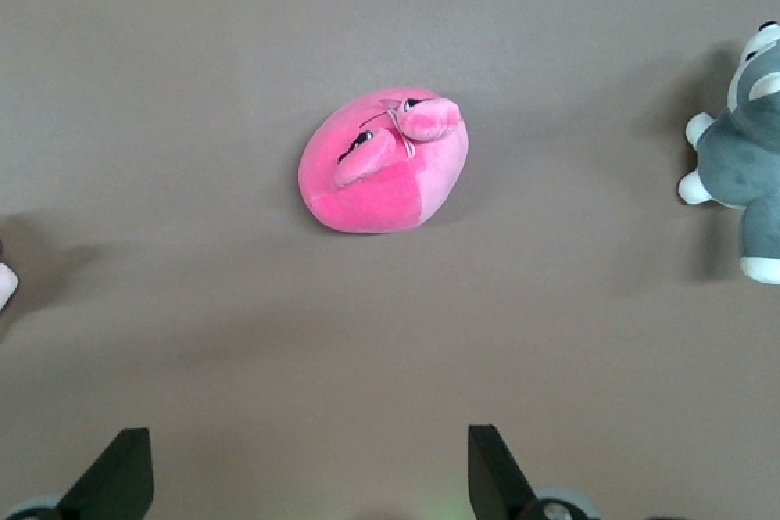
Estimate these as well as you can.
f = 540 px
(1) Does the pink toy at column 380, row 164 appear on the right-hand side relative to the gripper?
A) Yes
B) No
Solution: A) Yes
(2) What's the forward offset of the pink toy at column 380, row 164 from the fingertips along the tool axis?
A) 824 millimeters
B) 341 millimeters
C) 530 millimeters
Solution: B) 341 millimeters
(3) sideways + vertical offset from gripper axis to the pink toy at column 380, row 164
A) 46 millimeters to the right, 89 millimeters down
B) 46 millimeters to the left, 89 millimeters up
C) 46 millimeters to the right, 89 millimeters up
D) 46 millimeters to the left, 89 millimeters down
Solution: C) 46 millimeters to the right, 89 millimeters up
